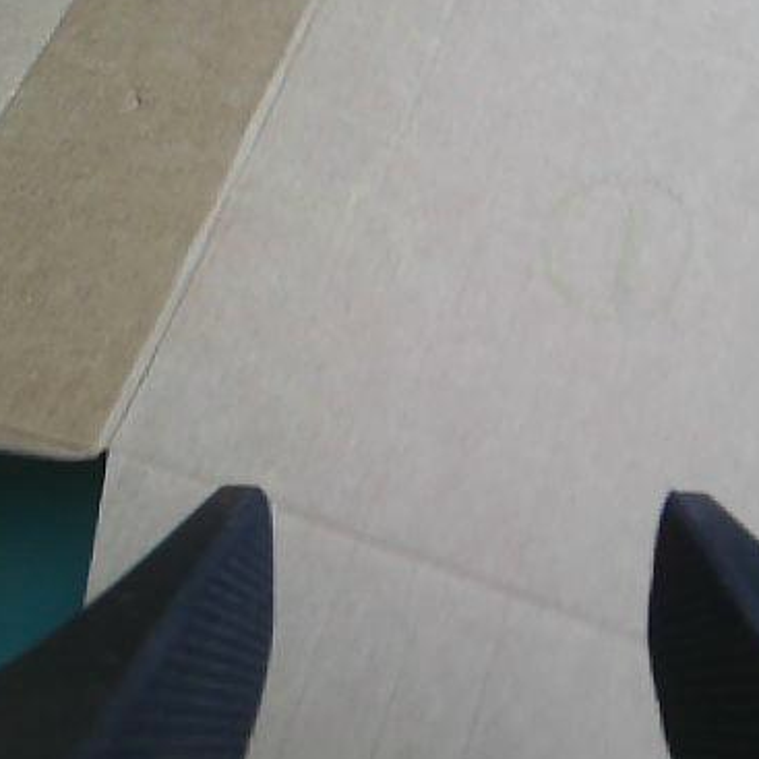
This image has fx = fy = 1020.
1. In 3D, how far are the fingertips from the brown board box @ (9, 340)? Measure in cm. Number only.
23.1
